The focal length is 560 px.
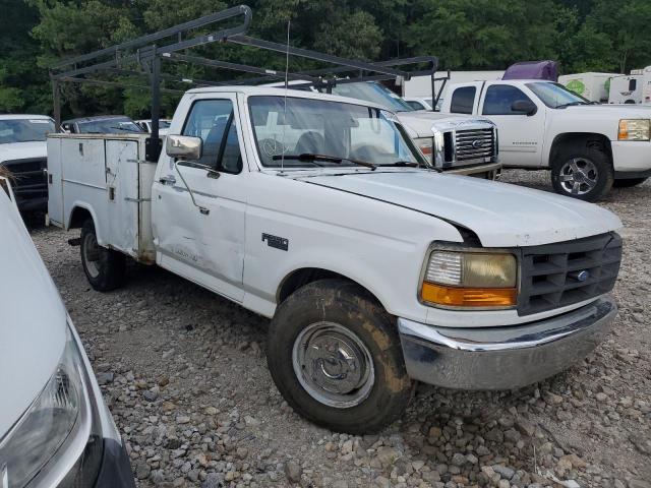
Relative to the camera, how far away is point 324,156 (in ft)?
12.1

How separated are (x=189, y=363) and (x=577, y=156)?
723cm

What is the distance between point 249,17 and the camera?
12.1ft

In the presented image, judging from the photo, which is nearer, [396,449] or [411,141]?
[396,449]

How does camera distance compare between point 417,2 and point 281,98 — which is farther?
point 417,2

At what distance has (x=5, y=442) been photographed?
129cm

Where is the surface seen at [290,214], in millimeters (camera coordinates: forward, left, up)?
(3104, 194, 166)

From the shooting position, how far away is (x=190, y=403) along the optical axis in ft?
11.0

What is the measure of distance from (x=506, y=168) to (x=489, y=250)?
26.5 feet

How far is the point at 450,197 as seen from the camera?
115 inches

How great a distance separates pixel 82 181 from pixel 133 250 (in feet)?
4.01

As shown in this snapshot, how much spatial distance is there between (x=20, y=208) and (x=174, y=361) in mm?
5654

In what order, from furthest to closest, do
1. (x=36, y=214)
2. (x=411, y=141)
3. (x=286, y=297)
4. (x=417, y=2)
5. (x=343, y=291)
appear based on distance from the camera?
(x=417, y=2) > (x=36, y=214) > (x=411, y=141) > (x=286, y=297) > (x=343, y=291)

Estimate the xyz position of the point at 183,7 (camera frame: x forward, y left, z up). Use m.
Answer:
(23.97, 6.07, 10.12)

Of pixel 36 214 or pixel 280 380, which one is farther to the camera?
pixel 36 214

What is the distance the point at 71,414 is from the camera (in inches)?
59.7

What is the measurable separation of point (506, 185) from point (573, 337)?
3.90 ft

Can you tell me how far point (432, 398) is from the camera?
337 cm

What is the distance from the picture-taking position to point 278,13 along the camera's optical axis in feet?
78.4

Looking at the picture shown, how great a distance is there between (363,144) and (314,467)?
7.25ft

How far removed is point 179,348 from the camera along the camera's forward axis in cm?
409

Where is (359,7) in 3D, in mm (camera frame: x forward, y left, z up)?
(30469, -1853, 12861)

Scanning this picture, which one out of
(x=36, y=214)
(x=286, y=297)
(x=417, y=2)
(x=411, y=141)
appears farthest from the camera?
(x=417, y=2)
